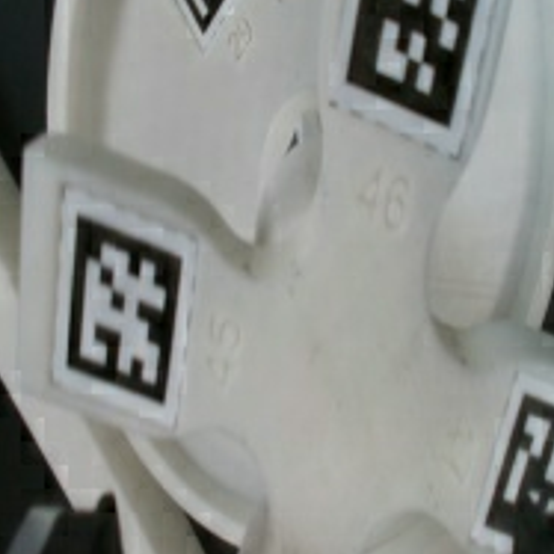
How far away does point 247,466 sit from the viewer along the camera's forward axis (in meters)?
0.226

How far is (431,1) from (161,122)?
129 millimetres

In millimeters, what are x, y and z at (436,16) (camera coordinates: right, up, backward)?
(28, 25, -81)

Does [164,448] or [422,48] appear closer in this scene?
[422,48]

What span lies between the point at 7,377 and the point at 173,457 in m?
0.070

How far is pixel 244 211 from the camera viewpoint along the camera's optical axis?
0.643ft

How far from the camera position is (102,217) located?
0.088 meters

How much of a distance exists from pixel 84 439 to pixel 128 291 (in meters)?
0.120

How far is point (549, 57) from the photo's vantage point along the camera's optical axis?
7.19 inches

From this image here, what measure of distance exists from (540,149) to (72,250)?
17.9cm

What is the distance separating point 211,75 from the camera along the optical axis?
185 mm

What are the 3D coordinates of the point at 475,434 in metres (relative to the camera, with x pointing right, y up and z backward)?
(0.042, -0.019, -0.098)

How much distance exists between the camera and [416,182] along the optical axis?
8.6 centimetres

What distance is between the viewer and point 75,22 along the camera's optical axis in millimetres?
171

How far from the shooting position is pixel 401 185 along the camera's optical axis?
0.086 m

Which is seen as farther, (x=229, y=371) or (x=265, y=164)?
(x=265, y=164)

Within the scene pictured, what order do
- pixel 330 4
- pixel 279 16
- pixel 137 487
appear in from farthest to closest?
1. pixel 137 487
2. pixel 279 16
3. pixel 330 4

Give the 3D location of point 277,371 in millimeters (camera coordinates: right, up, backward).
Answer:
(0, -11, -94)

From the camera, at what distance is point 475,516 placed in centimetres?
10.1

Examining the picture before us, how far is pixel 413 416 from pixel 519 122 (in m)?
0.128

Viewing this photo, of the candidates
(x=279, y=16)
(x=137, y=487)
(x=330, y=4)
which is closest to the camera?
(x=330, y=4)

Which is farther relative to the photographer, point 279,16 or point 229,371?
point 279,16

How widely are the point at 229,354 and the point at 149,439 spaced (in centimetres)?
13.1
